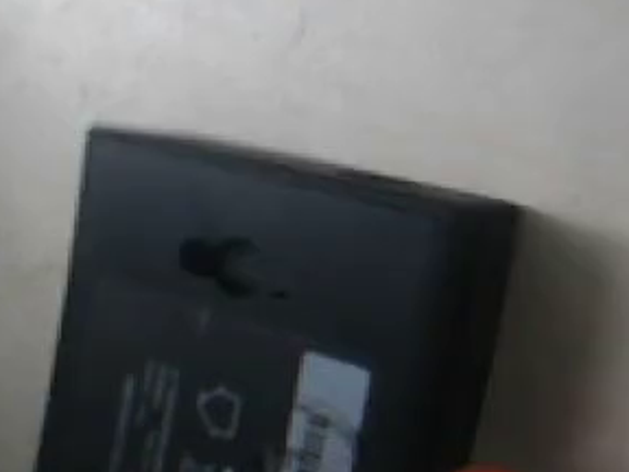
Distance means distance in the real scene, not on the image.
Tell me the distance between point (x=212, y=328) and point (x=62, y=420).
1.1 inches
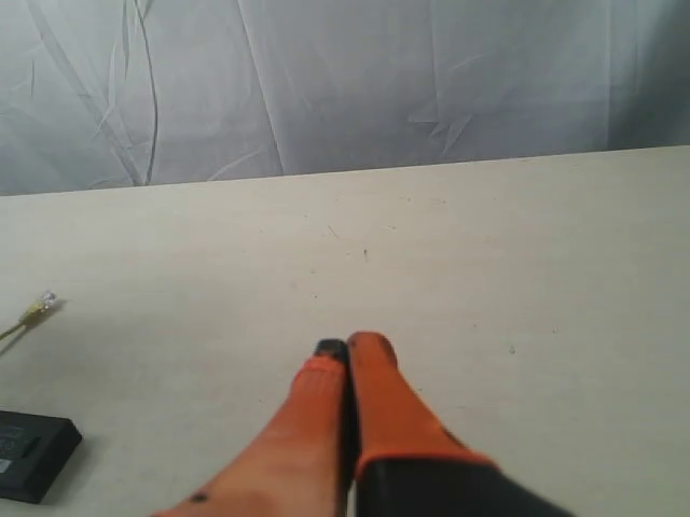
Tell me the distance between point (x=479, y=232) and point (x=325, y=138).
13.1 inches
